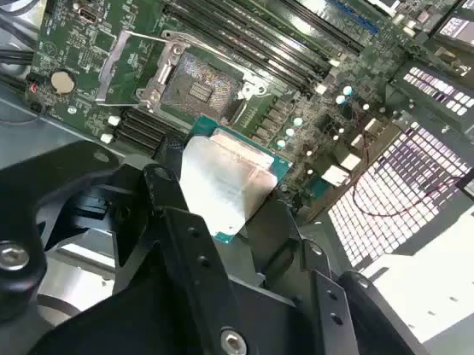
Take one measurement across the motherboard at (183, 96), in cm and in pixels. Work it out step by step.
Actual span ≈ 33.2 cm
Opposite edges: (26, 96), (385, 96)
Apparent span = 385 − 26 = 359 px
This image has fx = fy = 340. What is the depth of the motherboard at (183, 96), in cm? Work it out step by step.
Depth = focal length × actual span ÷ apparent span = 340 × 33.2 ÷ 359 = 31.4 cm
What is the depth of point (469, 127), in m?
0.22
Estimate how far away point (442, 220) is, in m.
0.22
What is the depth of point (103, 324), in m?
0.06
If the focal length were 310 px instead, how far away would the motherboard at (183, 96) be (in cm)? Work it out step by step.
Depth = focal length × actual span ÷ apparent span = 310 × 33.2 ÷ 359 = 28.7 cm
